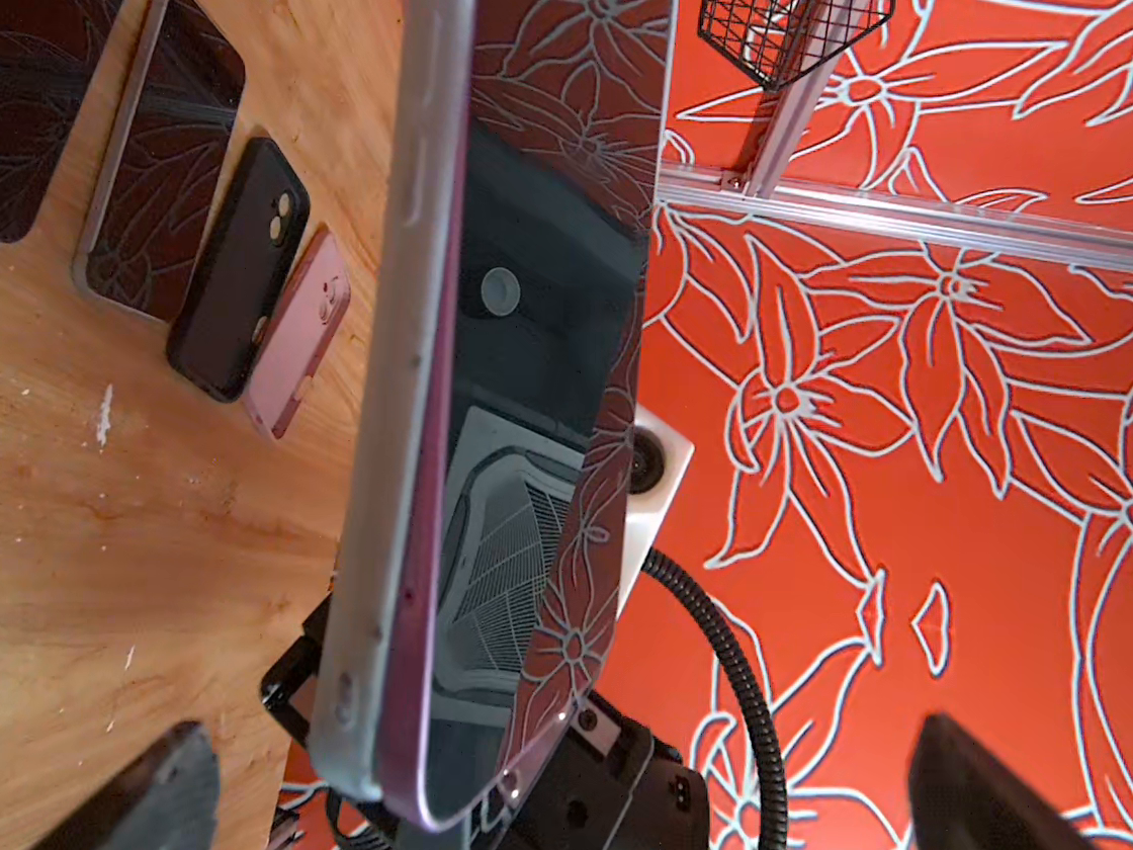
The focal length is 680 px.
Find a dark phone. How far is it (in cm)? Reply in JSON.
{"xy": [243, 268], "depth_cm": 42.7}
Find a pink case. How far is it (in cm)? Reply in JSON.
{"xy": [310, 310], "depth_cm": 53.0}
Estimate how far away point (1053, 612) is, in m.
0.714
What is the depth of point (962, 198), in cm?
80.1
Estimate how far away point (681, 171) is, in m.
0.844
